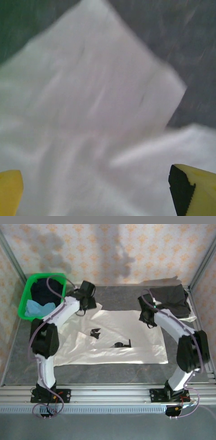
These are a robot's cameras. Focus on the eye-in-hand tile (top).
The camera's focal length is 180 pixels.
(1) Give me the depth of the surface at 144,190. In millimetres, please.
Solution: 213
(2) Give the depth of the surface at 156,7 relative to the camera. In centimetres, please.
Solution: 24.2
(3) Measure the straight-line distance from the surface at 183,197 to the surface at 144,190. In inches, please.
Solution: 5.6
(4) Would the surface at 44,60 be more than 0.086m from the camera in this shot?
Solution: yep
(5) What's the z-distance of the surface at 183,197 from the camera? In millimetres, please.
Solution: 83
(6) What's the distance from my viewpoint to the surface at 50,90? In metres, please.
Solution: 0.210
